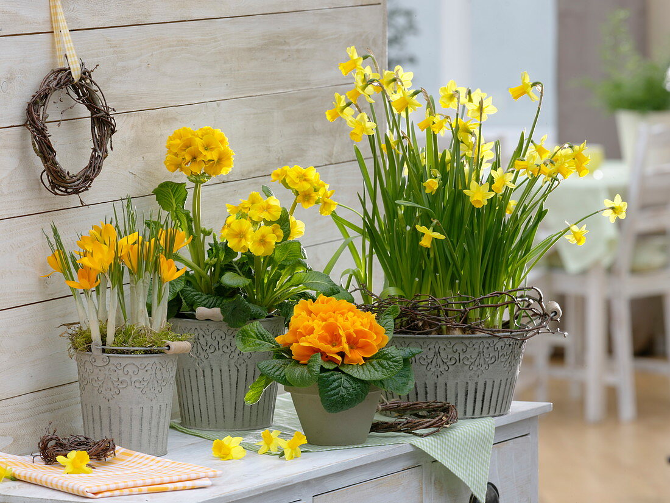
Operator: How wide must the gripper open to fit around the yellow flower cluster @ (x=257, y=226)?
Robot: About 0.10 m
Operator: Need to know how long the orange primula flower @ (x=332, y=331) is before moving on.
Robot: About 0.13 m
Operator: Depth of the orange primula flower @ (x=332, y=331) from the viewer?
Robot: About 1.62 m
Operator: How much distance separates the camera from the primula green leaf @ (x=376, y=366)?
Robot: About 1.62 m
